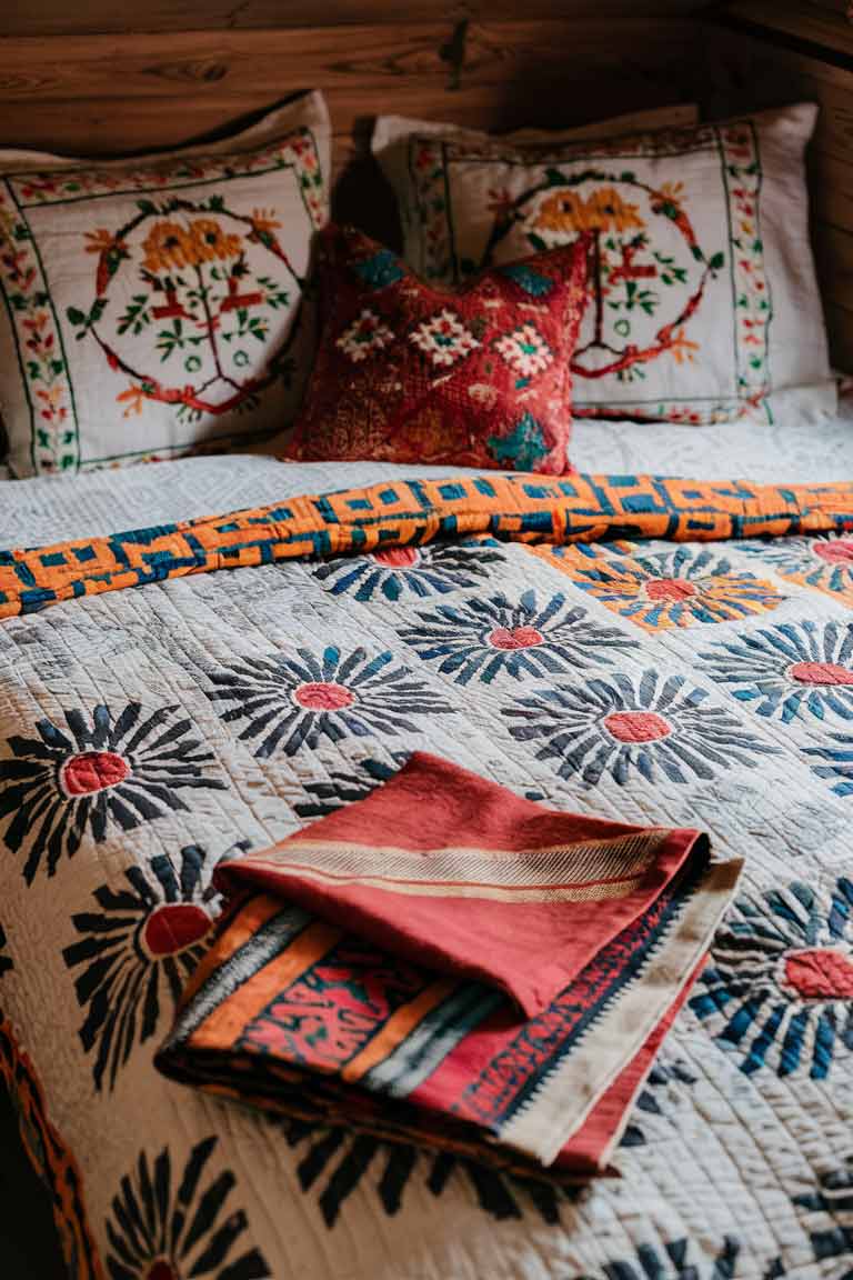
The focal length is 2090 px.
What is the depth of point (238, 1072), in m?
1.564
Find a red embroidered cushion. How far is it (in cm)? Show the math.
Position in the image: (442, 362)
Edge pixels: (314, 365), (571, 357)
Apparent span = √((571 − 314)² + (365 − 357)²) = 257 px
True span ≈ 33.6 cm
Distance from the camera = focal length × true span ÷ apparent span = 2090 × 33.6 ÷ 257 = 273.2 cm
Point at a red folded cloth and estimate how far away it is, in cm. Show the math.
Position in the image: (454, 968)
Edge pixels: (183, 999), (705, 942)
Apparent span = √((705 − 183)² + (999 − 942)²) = 525 px
True span ≈ 40.6 cm
Distance from the camera = focal length × true span ÷ apparent span = 2090 × 40.6 ÷ 525 = 161.6 cm
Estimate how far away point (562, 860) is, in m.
1.751
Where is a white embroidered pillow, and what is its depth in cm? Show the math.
Position in the image: (650, 255)
Edge pixels: (373, 143), (822, 328)
Apparent span = √((822 − 373)² + (328 − 143)²) = 486 px
True span ≈ 70.2 cm
Distance from the camera = focal length × true span ÷ apparent span = 2090 × 70.2 ÷ 486 = 301.9 cm
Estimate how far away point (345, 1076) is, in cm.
152.2
